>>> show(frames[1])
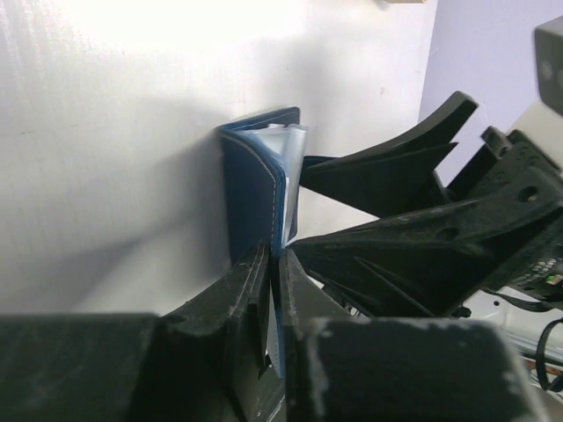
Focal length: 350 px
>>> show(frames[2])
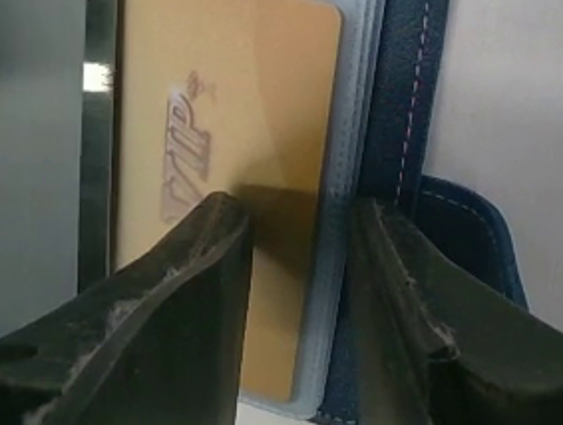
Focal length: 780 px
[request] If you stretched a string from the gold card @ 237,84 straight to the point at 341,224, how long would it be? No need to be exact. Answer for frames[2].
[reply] 33 millimeters
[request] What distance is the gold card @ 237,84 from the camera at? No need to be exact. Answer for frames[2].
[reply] 143 millimeters
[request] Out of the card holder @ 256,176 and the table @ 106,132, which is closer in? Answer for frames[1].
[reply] The table
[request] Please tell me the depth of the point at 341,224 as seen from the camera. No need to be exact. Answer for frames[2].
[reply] 150 millimeters
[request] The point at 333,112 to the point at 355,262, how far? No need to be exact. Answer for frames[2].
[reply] 27 millimeters
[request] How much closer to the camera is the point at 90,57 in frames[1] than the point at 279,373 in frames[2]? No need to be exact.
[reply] 53 millimeters
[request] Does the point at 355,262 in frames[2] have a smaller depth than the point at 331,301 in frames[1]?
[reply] Nope
